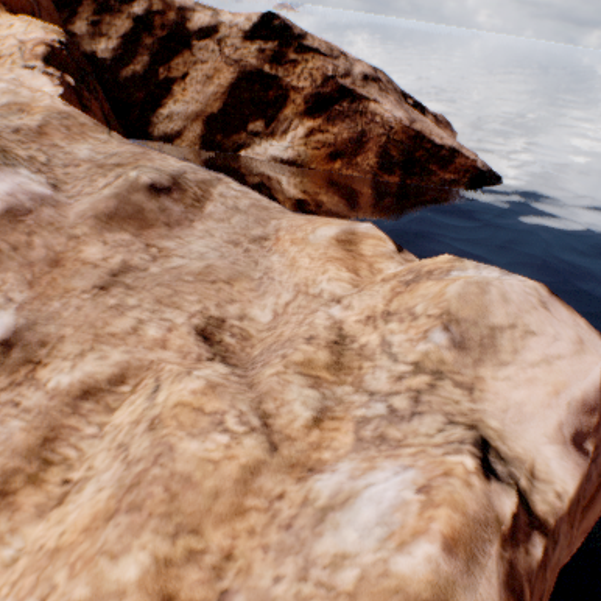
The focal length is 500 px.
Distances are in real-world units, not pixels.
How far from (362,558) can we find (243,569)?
4.10 ft

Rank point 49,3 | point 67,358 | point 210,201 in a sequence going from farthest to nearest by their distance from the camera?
point 49,3, point 210,201, point 67,358

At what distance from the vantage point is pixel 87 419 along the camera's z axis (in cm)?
710

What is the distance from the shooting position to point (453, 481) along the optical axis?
4809 millimetres

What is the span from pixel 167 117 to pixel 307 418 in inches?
1500

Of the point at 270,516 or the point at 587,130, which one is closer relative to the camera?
the point at 270,516

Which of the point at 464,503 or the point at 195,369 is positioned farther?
the point at 195,369

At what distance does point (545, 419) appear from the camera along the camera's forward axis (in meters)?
6.22

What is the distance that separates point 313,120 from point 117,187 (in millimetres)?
30391

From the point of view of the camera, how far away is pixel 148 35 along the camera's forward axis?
38.8 meters

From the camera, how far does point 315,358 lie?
7.43 m

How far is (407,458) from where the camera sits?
5.39 metres

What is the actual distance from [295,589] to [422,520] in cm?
132

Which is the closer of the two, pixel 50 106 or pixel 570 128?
pixel 50 106

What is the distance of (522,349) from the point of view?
695 centimetres

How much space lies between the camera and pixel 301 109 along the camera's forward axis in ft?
125

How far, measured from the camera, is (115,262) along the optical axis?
9.36 m

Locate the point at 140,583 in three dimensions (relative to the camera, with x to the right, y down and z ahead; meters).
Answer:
(-1.58, 2.83, 4.98)

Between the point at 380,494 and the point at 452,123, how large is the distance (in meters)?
62.0

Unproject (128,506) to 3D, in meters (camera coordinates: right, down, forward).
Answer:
(-1.87, 2.26, 5.49)

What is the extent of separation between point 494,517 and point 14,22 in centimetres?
3431

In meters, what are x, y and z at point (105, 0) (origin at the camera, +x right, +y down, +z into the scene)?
(-14.38, -22.18, 38.55)

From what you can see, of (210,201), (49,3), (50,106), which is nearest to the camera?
(210,201)
